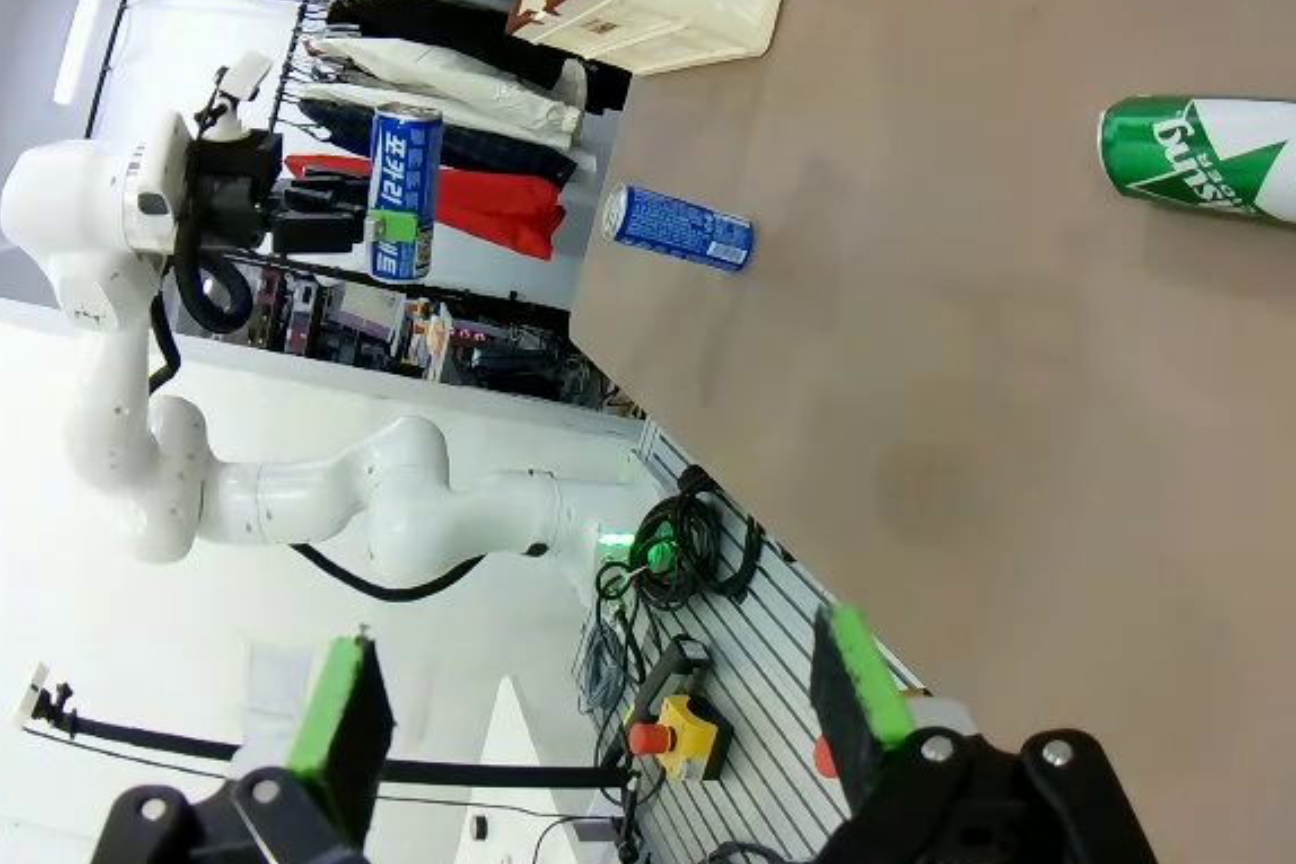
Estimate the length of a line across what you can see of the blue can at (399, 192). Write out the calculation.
Actual size: about 4.7 cm
Opposite edges: (370, 191), (436, 195)
Size in the image = sqrt((436 - 370)^2 + (195 - 191)^2) = 66 px
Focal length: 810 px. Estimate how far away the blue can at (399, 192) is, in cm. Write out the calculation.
Distance from the camera = focal length * actual size / size in the image = 810 * 4.7 / 66 = 57.7 cm
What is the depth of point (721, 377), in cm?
75.0
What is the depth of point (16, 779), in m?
1.827
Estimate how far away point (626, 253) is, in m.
1.043
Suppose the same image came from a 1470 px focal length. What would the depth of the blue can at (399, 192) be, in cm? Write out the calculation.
Distance from the camera = focal length * actual size / size in the image = 1470 * 4.7 / 66 = 104.7 cm
